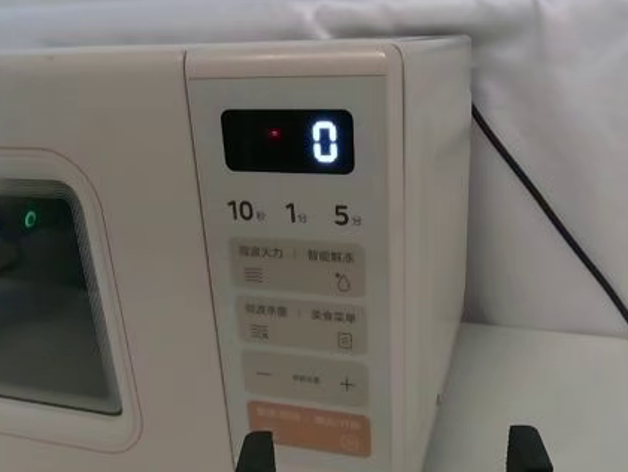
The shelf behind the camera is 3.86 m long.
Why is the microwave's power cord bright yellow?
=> The cord is black, not yellow.
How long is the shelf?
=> 3.86 m
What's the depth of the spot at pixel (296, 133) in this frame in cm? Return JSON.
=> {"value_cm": 22.3}
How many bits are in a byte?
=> Eight bits
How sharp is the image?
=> It is a little soft, so the small panel text is hard to read.
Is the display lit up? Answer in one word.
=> Yes
